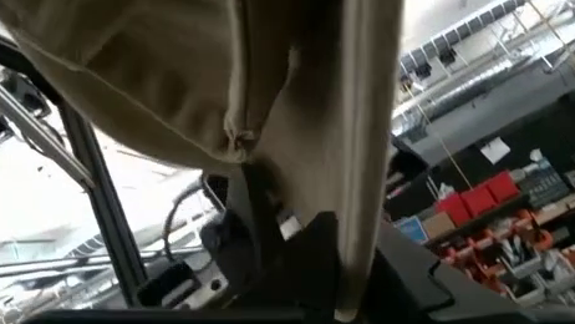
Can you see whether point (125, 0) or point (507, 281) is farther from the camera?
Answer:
Point (507, 281)
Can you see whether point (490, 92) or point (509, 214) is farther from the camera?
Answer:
Point (490, 92)
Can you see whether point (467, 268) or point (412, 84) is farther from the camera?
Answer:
Point (412, 84)
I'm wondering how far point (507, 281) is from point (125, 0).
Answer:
Approximately 2.20 m
